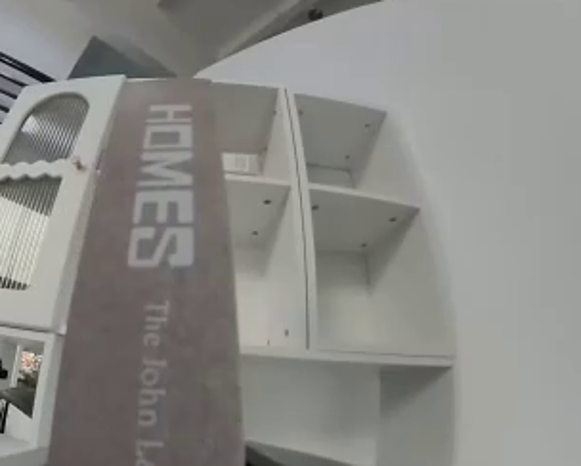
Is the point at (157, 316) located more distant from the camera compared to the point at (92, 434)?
Yes.

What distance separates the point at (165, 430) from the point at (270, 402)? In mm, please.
Roughly 748 millimetres.

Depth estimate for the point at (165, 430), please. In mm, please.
Roughly 49 millimetres.

